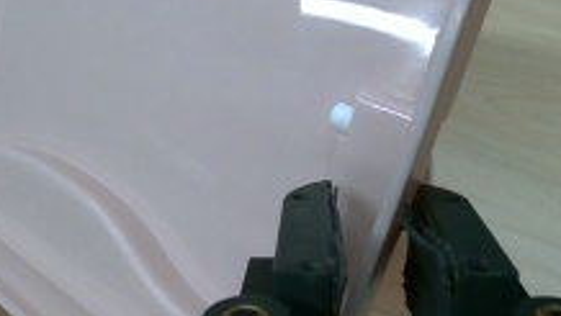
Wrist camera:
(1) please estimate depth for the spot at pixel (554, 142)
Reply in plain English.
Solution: Approximately 0.260 metres.
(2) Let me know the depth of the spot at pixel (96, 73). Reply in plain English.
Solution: It's 0.201 metres away.
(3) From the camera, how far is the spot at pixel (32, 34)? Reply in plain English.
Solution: That's 0.218 metres.
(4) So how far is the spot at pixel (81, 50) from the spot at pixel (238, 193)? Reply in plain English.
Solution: They're about 0.083 metres apart.
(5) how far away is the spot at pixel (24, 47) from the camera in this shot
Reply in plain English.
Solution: Depth: 0.221 metres.
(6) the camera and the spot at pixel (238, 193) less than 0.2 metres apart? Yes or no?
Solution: Yes
